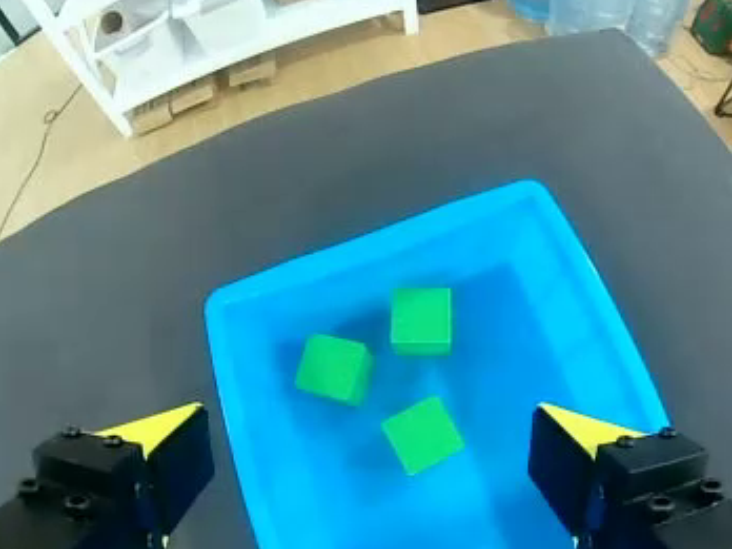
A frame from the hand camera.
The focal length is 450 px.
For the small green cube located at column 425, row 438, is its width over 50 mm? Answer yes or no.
No
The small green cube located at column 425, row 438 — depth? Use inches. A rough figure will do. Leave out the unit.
7
